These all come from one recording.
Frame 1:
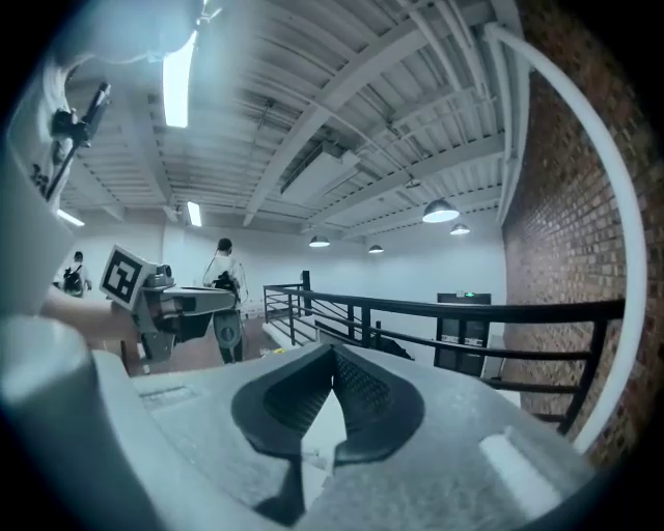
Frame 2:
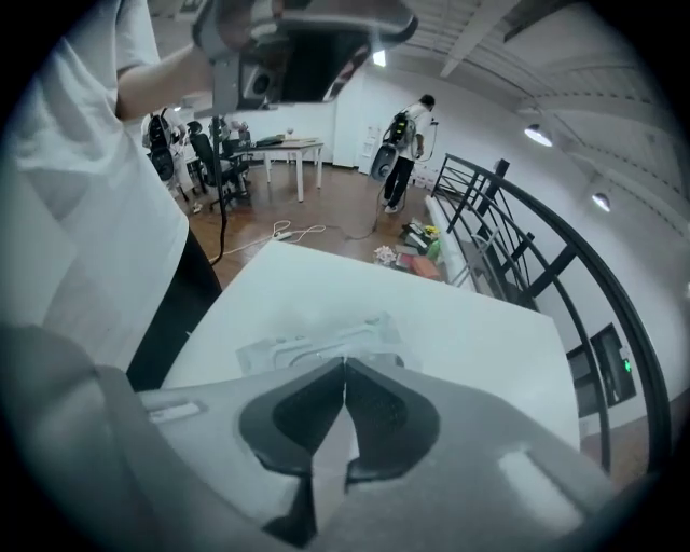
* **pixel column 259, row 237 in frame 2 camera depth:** 1.6 metres.
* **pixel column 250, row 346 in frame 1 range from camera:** 2.4 metres.
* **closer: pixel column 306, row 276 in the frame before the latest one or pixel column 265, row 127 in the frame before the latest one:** Pixel column 265, row 127 in the frame before the latest one.
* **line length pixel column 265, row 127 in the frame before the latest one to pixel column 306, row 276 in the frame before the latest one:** 3.3 metres.
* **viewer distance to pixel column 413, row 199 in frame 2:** 2.9 metres.
